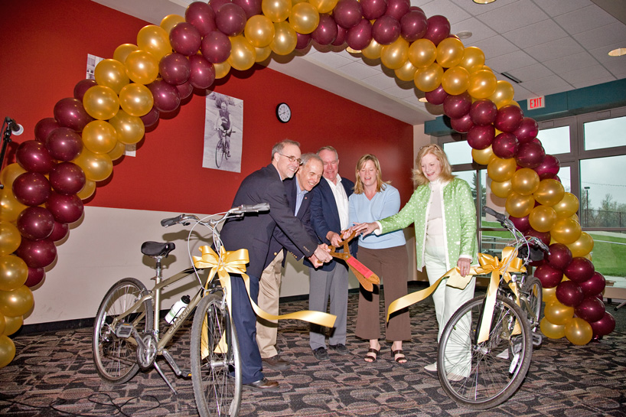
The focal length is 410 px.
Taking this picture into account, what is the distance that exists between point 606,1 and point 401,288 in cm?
391

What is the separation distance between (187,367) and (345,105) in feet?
18.5

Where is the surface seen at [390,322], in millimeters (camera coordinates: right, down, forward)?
(638, 937, 3377)

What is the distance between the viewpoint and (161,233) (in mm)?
4738

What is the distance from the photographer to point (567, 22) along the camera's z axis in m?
4.91

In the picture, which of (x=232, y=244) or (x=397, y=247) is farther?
(x=397, y=247)

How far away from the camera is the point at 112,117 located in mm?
3424

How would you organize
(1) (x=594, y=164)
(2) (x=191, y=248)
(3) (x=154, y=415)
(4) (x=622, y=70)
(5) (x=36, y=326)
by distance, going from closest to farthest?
(3) (x=154, y=415), (5) (x=36, y=326), (2) (x=191, y=248), (4) (x=622, y=70), (1) (x=594, y=164)

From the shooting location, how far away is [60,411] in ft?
7.19

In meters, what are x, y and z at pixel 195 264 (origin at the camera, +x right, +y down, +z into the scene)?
(-0.61, 0.29, 2.12)

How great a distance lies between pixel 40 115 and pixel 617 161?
8.50m

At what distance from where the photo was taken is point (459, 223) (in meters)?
2.79

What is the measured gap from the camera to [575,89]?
7.05m

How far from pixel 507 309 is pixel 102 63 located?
138 inches

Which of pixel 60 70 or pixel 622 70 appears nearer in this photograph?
pixel 60 70

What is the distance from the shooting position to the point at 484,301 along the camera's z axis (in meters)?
2.38

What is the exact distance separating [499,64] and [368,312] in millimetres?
4686

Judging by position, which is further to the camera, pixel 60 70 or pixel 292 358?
pixel 60 70

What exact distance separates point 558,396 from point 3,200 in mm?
4049

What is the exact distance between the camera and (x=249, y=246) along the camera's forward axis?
99.5 inches

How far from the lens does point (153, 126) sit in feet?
15.4

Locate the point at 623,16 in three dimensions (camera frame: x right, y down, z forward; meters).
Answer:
(3.54, -2.19, 4.69)

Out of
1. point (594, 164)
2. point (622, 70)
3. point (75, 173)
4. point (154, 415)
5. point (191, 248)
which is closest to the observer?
point (154, 415)
